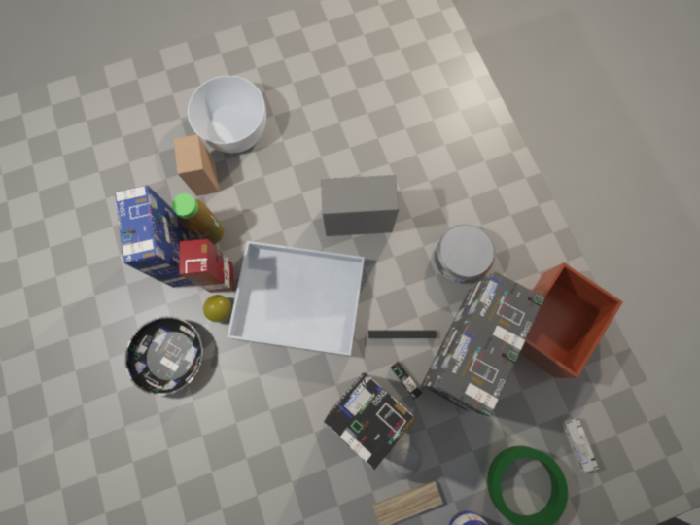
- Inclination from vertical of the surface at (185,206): 90 degrees
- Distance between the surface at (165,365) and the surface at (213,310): 10.8 centimeters
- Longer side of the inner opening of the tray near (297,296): 16.9 centimeters
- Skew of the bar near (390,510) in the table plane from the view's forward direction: 71 degrees
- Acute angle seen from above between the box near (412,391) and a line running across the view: 53 degrees
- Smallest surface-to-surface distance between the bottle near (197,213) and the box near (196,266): 3.3 centimeters
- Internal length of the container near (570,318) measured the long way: 11.5 centimeters
